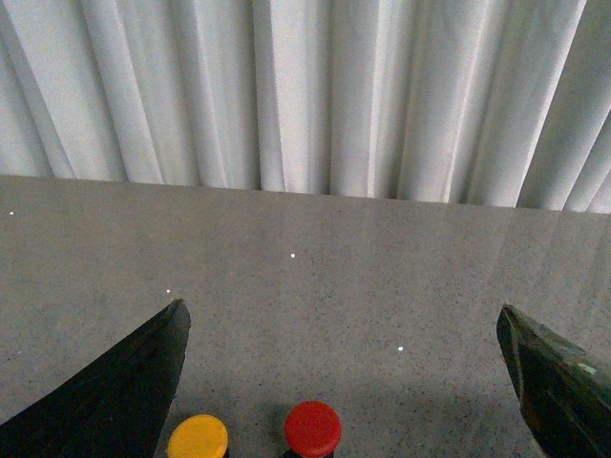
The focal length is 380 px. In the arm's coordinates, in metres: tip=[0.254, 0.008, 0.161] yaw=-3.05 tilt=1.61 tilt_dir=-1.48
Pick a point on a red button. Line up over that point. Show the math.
Red button: pixel (312, 425)
Spot straight below the gripper: below the picture
Error right in the picture ≈ 0.002 m
Error up in the picture ≈ 0.084 m
Picture right, in the arm's axes = (cos(yaw), sin(yaw)) = (cos(-3.05), sin(-3.05)) = (-0.996, -0.091)
Picture up, in the arm's axes = (-sin(yaw), cos(yaw)) = (0.091, -0.996)
Move = error right × picture right + error up × picture up = 0.002 × (-0.996, -0.091) + 0.084 × (0.091, -0.996) = (0.006, -0.084) m
Goal = tip + move = (0.254, 0.008) + (0.006, -0.084) = (0.260, -0.076) m
Distance to move = √(0.006² + (-0.084)²) = 0.084 m
Lined up to begin with (within 0.02 m)? 0.084 ≥ 0.02, so no
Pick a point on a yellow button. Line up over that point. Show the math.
Yellow button: pixel (200, 438)
Spot straight below the gripper: below the picture
Error right in the picture ≈ -0.072 m
Error up in the picture ≈ 0.078 m
Picture right, in the arm's axes = (cos(yaw), sin(yaw)) = (cos(-3.05), sin(-3.05)) = (-0.996, -0.091)
Picture up, in the arm's axes = (-sin(yaw), cos(yaw)) = (0.091, -0.996)
Move = error right × picture right + error up × picture up = -0.072 × (-0.996, -0.091) + 0.078 × (0.091, -0.996) = (0.079, -0.071) m
Goal = tip + move = (0.254, 0.008) + (0.079, -0.071) = (0.333, -0.063) m
Distance to move = √(0.079² + (-0.071)²) = 0.106 m
Lined up to begin with (within 0.02 m)? 0.106 ≥ 0.02, so no
